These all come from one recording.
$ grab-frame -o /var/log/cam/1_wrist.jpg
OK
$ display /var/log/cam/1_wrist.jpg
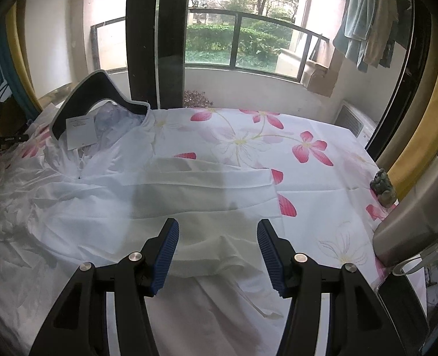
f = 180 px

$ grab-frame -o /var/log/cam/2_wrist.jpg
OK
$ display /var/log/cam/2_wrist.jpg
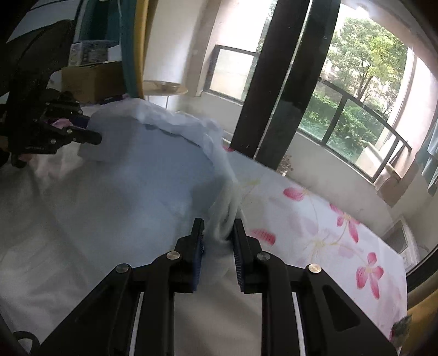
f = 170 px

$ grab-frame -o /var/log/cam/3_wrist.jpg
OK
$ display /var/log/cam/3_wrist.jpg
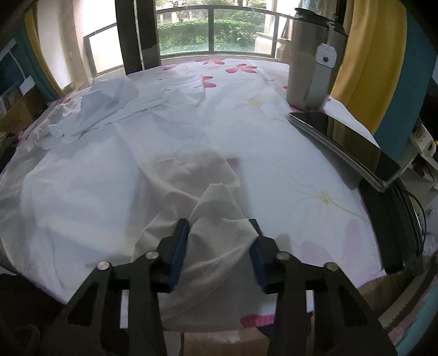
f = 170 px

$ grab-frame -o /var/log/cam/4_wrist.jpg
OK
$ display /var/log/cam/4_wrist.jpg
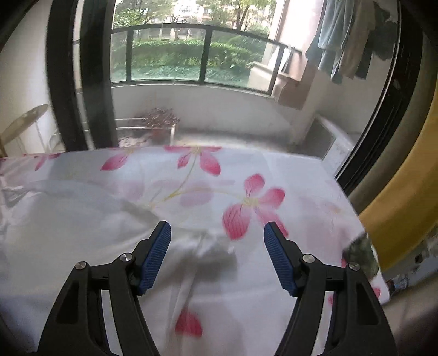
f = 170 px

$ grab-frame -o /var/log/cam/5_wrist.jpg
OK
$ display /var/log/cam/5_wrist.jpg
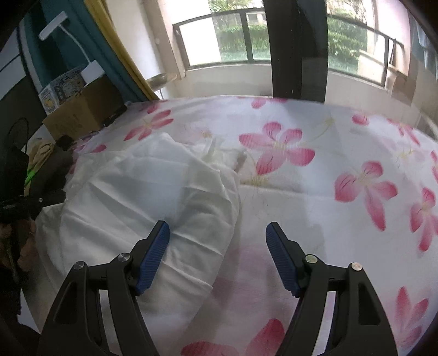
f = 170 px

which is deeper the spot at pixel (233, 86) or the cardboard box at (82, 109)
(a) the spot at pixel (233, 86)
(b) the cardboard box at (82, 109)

(a)

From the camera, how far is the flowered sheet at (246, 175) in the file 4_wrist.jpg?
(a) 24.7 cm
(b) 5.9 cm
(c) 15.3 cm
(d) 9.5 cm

(a)

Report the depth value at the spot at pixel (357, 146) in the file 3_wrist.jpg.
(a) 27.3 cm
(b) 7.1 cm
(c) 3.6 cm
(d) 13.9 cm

(d)

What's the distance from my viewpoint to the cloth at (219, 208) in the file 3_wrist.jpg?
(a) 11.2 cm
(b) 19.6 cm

(a)

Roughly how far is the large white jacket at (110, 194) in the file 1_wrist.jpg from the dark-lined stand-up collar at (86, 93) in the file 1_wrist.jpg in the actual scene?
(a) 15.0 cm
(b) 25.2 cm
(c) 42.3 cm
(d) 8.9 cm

(b)

